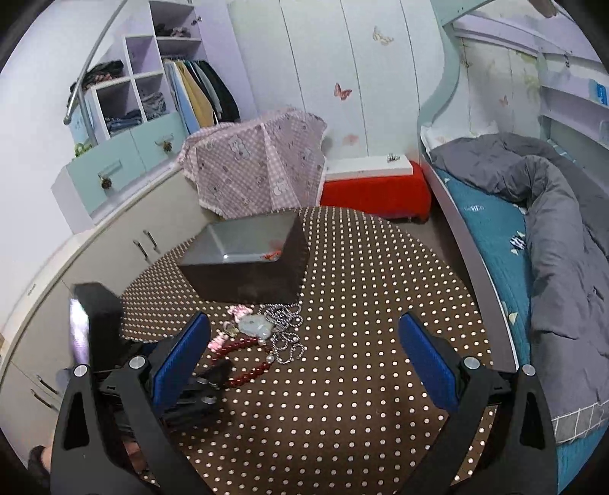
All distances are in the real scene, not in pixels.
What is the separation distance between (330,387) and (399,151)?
167.0 cm

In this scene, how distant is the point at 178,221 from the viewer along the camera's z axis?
3.300 ft

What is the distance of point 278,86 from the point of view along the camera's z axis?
1347 millimetres

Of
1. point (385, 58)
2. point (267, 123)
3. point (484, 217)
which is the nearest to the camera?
point (484, 217)

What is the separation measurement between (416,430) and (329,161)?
5.504 feet

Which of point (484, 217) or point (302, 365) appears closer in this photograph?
point (302, 365)

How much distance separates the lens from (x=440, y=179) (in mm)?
1059

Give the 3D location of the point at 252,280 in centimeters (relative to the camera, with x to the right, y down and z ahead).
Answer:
(-5.4, 3.5, 24.6)

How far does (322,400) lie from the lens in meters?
0.17

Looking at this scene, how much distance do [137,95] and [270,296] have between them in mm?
1227

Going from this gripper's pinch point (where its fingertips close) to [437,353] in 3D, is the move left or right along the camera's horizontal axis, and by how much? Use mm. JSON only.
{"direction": "right", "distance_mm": 50}

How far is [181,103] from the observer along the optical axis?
1005mm

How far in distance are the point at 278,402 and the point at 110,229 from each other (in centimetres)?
87.4

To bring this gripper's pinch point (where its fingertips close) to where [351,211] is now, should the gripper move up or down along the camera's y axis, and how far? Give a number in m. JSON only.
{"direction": "up", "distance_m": 0.099}

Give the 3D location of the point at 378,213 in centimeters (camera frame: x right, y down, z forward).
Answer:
(48.2, -22.6, 144.6)

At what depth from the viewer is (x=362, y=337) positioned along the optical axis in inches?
8.19

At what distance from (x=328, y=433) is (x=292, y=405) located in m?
0.04

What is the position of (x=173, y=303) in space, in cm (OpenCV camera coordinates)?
(-19.5, 8.2, 30.7)

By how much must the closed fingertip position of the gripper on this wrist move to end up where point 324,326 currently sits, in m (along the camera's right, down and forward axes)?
(0.020, 0.042, 0.099)

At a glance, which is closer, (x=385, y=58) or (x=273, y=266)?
(x=273, y=266)

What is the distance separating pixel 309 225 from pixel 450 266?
1.07m

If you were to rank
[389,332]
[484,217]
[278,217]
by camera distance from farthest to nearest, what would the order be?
[484,217], [278,217], [389,332]

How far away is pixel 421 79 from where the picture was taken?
1099 millimetres

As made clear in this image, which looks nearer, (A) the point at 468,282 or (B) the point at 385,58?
(A) the point at 468,282

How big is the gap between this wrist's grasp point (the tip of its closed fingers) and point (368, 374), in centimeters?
10.2

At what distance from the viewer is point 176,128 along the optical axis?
1.03m

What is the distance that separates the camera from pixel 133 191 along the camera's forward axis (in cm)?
83.7
